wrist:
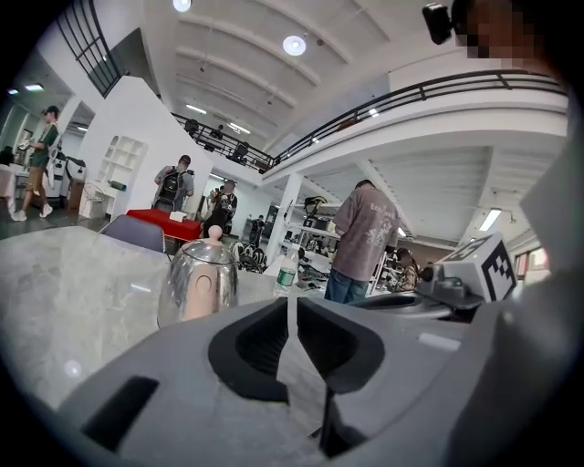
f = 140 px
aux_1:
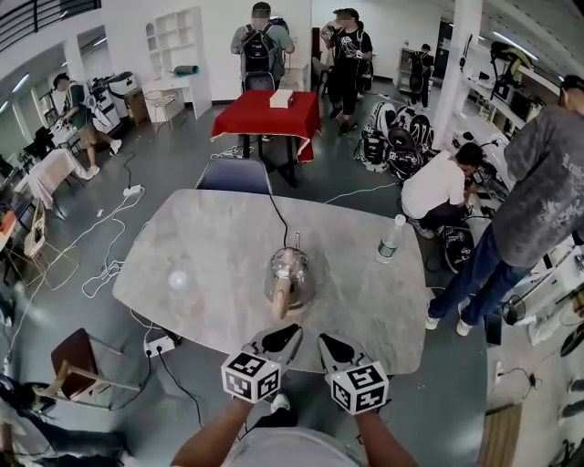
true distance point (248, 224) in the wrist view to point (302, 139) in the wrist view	12.3 ft
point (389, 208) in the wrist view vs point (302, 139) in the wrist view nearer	point (389, 208) in the wrist view
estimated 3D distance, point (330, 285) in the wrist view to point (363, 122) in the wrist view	7.3 ft
